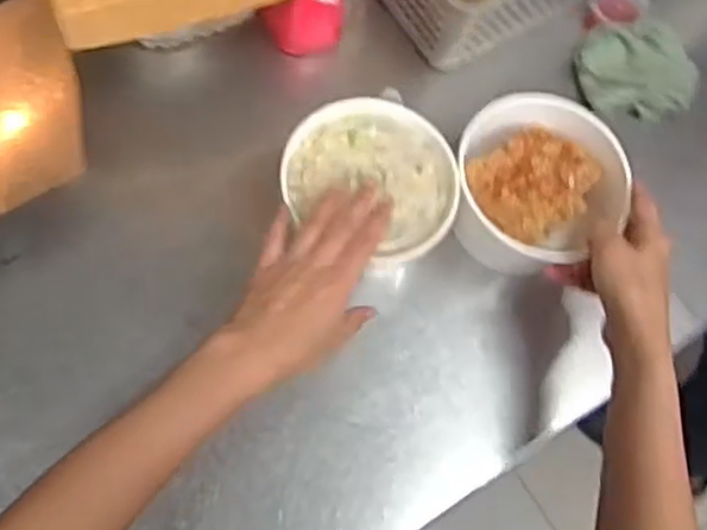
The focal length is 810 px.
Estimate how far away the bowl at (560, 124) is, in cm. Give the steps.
Opposite edges: (541, 92), (541, 272)
Real size ≈ 14.6 cm
Size in the image = 272 − 92 = 180 px
Distance = focal length × real size / size in the image = 810 × 14.6 / 180 = 65.7 cm
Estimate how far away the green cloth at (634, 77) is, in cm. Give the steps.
Opposite edges: (571, 68), (698, 69)
Real size ≈ 11.5 cm
Size in the image = √((698 − 571)² + (69 − 68)²) = 127 px
Distance = focal length × real size / size in the image = 810 × 11.5 / 127 = 73.3 cm
